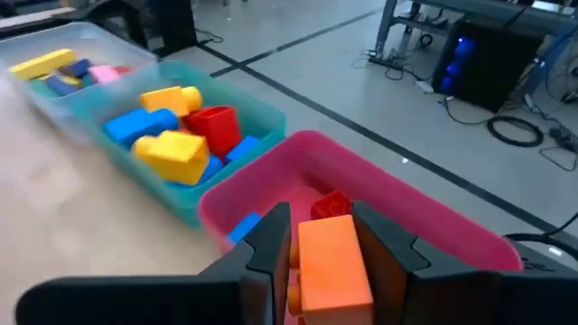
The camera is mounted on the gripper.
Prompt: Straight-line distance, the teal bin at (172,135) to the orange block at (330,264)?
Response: 0.7 ft

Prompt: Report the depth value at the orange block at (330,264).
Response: 0.3 ft

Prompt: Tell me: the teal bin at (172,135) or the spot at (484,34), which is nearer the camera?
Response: the teal bin at (172,135)

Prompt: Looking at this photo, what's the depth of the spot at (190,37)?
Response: 8.2 ft

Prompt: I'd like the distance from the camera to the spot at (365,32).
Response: 9.4 ft

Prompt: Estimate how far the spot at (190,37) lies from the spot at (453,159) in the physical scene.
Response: 7.4 ft

